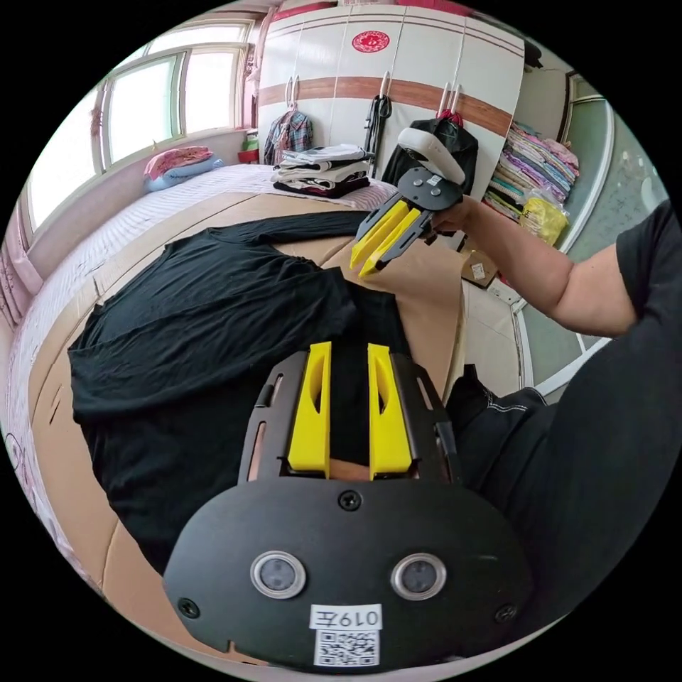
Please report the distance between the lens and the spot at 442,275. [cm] Maybe 45.7 centimetres.
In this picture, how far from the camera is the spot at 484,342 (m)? Close to 1.469 metres.
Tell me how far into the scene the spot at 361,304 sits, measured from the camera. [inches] Close to 13.2 inches.
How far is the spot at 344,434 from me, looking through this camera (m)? Depth: 0.228 metres.
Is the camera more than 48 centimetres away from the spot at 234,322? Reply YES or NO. NO
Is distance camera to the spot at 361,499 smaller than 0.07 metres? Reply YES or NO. YES
